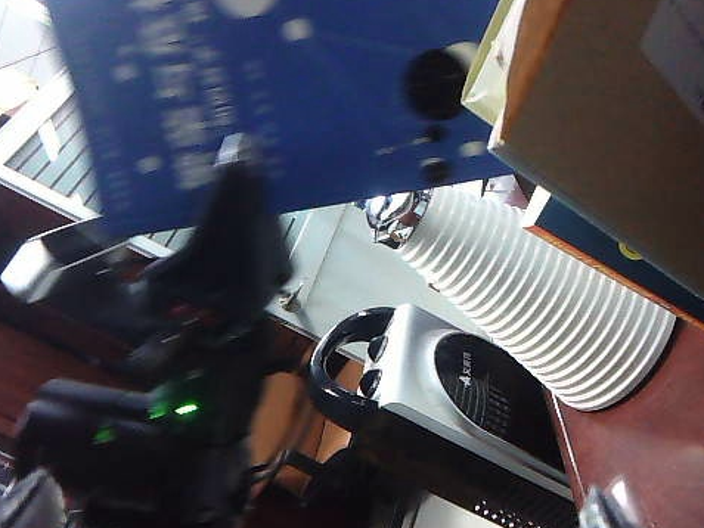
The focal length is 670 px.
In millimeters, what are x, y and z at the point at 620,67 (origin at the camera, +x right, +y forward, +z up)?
(65, 160, 48)

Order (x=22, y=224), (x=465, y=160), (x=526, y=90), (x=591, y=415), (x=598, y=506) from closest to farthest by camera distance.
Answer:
1. (x=598, y=506)
2. (x=526, y=90)
3. (x=465, y=160)
4. (x=591, y=415)
5. (x=22, y=224)

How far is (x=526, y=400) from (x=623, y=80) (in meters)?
0.606

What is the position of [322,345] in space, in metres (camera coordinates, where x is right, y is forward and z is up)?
(-0.033, 0.772, -0.093)

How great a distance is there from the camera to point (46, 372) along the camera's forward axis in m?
2.666

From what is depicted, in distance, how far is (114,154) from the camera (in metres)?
0.321

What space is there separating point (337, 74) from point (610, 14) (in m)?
0.168

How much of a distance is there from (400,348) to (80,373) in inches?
91.29

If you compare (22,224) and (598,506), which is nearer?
(598,506)

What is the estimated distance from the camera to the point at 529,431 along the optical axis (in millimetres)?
693

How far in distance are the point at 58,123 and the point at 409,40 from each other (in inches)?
89.89

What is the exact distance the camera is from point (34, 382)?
2612mm

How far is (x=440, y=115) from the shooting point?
30.9cm

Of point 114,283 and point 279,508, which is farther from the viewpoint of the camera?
point 279,508

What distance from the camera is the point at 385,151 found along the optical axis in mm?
315

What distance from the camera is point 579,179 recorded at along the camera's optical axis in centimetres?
16.3

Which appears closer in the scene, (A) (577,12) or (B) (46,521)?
(B) (46,521)

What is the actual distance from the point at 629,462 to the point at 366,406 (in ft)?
0.819

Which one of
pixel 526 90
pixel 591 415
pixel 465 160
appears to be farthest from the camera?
pixel 591 415

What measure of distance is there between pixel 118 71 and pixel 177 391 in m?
0.157

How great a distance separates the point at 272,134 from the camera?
0.316m

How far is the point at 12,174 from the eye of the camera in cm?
215.6

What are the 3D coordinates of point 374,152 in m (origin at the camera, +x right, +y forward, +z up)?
(0.010, 0.315, 0.053)
